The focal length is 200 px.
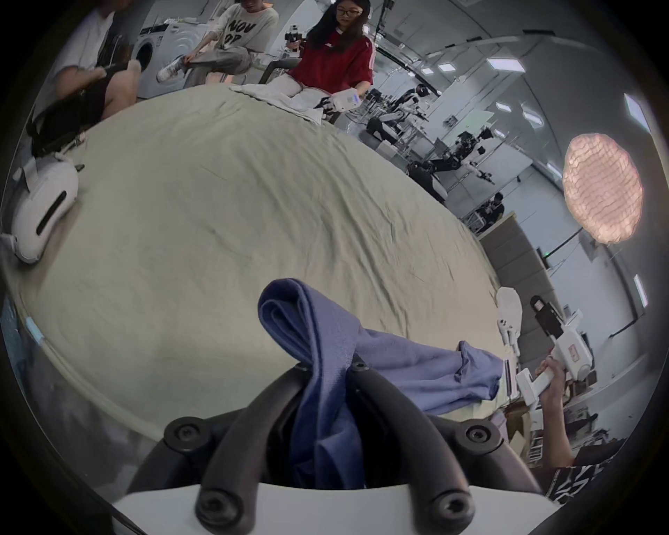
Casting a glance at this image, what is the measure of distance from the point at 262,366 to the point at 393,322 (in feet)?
0.758

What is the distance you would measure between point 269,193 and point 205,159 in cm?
15.3

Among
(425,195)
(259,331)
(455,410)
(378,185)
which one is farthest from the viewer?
(425,195)

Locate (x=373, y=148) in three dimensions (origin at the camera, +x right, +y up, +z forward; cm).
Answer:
(62.3, 194.3, 280.8)

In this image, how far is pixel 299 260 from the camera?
289 millimetres

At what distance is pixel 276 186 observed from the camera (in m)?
0.348

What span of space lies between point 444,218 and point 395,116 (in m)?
3.398

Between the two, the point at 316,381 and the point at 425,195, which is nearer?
the point at 316,381

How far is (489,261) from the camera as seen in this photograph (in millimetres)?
1122

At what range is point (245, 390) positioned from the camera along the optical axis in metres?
0.165

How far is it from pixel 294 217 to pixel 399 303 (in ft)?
0.826

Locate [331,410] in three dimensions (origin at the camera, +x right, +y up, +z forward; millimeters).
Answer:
(-2, -68, 78)

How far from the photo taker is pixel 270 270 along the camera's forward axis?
0.255 m

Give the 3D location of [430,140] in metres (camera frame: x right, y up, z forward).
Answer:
(1.846, 2.480, 3.032)

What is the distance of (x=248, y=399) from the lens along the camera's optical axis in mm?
161

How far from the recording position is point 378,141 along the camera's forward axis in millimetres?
3221

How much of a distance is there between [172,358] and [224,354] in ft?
0.188

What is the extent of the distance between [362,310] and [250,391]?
201mm

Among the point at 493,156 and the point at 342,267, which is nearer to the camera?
the point at 342,267

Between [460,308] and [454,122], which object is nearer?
[460,308]

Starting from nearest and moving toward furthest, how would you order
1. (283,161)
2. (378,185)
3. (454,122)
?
(283,161)
(378,185)
(454,122)

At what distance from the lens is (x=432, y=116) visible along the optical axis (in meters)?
3.918

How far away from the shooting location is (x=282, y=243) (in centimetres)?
28.9
